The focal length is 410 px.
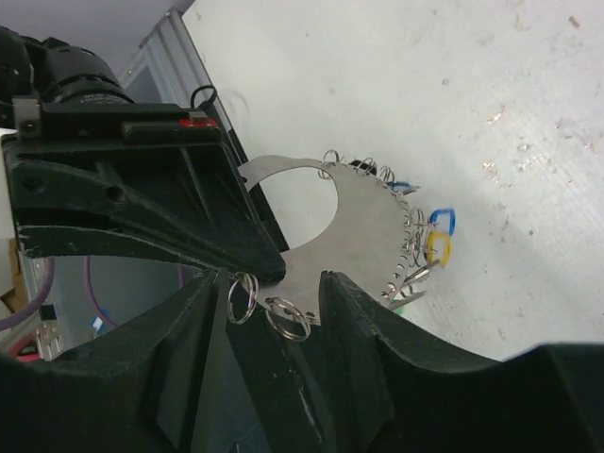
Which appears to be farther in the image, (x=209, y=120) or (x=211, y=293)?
(x=209, y=120)

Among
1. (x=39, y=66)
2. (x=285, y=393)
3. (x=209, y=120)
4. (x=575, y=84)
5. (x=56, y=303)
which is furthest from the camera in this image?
(x=56, y=303)

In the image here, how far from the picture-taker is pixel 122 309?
25.24 inches

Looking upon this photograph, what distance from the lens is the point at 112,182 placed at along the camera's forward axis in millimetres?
172

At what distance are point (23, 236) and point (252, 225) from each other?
10.4 cm

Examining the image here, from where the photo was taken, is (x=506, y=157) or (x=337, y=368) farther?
(x=506, y=157)

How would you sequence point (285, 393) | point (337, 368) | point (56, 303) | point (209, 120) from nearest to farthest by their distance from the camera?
point (337, 368), point (209, 120), point (285, 393), point (56, 303)

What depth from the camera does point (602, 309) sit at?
1.101 ft

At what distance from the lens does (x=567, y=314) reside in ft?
1.138

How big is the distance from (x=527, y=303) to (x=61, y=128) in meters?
0.371

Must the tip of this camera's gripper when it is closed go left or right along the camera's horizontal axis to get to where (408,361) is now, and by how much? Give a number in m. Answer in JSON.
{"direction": "right", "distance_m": 0.027}

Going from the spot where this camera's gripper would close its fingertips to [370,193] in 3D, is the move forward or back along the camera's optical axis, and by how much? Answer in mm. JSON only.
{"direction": "forward", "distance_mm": 122}

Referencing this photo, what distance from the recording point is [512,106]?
1.248 ft

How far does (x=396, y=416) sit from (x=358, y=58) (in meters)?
0.463

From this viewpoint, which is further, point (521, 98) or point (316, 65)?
point (316, 65)

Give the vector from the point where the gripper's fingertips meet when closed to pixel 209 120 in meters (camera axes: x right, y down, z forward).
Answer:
(-0.039, -0.075, 0.070)

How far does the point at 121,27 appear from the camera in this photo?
0.619 m

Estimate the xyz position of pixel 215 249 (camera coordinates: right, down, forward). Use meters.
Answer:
(-0.038, 0.010, 0.181)

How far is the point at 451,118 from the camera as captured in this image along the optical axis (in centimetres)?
40.7

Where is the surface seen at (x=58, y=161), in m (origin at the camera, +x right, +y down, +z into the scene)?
(-0.105, -0.028, 0.170)

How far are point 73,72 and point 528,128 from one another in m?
0.364

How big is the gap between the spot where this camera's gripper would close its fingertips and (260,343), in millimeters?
370

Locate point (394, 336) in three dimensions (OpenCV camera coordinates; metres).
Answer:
(0.018, 0.022, 0.083)

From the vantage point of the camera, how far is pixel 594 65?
13.85 inches

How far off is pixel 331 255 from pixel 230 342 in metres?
0.349

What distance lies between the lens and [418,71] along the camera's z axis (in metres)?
0.428

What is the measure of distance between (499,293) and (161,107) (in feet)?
1.058
